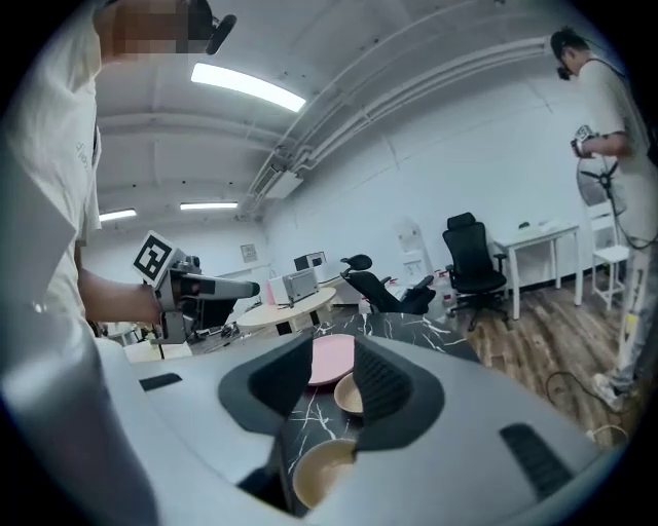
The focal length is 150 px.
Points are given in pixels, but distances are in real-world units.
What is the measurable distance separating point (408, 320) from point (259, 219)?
5.348 meters

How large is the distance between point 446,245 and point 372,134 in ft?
6.709

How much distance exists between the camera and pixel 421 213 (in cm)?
185.2

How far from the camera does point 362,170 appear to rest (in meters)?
2.319

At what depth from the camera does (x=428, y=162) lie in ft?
5.424

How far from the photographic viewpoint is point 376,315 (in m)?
0.704

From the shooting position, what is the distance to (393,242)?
2178 millimetres

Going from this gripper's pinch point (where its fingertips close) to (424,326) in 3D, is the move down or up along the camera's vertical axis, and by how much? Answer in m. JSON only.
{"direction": "down", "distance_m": 0.180}

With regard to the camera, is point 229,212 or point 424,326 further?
point 229,212

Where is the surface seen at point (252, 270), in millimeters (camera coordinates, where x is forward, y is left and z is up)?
(4473, 2430, -313)

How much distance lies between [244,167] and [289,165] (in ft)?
3.509

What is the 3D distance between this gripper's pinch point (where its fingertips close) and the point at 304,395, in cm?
37.1

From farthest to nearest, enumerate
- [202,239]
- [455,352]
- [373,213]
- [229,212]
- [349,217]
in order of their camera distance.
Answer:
[229,212] → [202,239] → [349,217] → [373,213] → [455,352]

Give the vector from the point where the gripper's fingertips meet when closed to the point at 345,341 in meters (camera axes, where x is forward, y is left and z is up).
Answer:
(0.411, -0.058, -0.237)

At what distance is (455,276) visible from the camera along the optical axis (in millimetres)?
1498

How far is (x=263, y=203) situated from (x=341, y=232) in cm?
289.5

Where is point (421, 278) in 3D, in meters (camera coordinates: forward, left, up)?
(1.791, -1.122, -0.231)

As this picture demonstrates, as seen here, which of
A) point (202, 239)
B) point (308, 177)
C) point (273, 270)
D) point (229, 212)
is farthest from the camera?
point (273, 270)

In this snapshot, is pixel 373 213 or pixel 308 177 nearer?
pixel 373 213

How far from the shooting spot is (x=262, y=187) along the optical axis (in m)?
2.923

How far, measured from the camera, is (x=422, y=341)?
404 millimetres

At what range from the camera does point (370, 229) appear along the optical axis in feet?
7.868

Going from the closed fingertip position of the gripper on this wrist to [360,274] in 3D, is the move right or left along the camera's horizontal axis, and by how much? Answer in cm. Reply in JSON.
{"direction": "right", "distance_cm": 22.2}

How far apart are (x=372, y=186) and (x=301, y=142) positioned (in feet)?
4.871

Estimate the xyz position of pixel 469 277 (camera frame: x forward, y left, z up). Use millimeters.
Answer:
(1348, -1482, -187)

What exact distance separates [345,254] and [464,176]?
7.023ft

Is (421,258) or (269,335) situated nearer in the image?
(421,258)
